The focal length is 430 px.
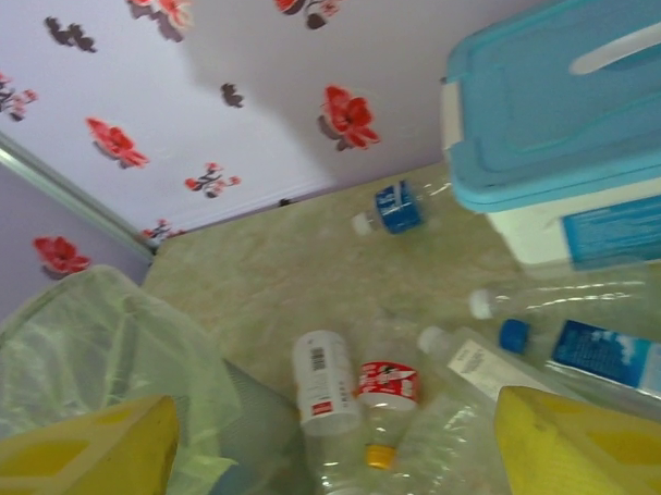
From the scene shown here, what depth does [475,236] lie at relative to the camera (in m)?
0.53

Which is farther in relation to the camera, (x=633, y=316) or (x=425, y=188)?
(x=425, y=188)

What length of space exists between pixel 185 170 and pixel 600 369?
2.268 ft

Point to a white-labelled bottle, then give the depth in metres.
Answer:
(325, 381), 0.449 metres

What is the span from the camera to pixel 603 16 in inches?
14.51

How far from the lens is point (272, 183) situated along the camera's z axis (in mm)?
763

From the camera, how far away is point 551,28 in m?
0.40

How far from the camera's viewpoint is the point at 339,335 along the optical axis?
50.7 cm

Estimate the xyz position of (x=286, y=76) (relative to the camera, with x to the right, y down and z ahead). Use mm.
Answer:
(-61, -237, 585)

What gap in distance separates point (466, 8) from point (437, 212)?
248mm

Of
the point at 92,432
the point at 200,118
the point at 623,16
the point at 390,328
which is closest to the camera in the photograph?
the point at 92,432

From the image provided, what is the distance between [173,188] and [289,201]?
9.09 inches

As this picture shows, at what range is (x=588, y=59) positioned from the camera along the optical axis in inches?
13.76

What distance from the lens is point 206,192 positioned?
81.2 centimetres

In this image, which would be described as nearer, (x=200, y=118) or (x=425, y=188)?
(x=425, y=188)

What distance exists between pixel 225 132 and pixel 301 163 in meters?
0.13

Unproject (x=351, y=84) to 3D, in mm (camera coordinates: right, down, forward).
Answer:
(28, -224, 579)

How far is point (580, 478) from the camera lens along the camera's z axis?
63mm
